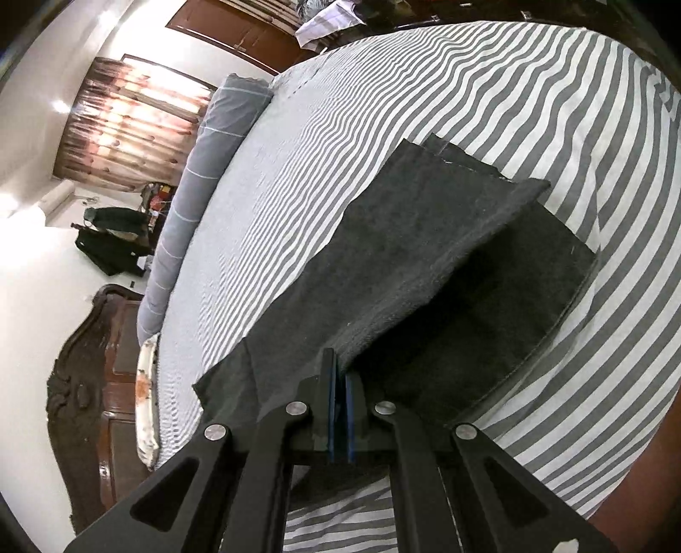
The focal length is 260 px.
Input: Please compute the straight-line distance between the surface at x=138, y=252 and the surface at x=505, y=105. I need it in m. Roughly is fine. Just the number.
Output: 2.91
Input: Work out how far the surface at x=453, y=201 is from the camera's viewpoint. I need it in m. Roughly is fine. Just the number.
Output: 0.16
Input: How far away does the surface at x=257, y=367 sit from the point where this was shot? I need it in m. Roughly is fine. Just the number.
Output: 0.28
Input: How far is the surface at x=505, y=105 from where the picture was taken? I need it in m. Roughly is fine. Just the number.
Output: 0.14
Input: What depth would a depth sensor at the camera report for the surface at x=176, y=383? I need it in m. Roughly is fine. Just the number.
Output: 0.65
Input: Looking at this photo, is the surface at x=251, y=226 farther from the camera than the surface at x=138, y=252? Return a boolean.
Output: False
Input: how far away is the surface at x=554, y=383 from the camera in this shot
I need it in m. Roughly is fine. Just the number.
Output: 0.10
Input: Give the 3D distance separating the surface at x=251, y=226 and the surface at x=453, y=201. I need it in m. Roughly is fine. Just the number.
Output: 0.37
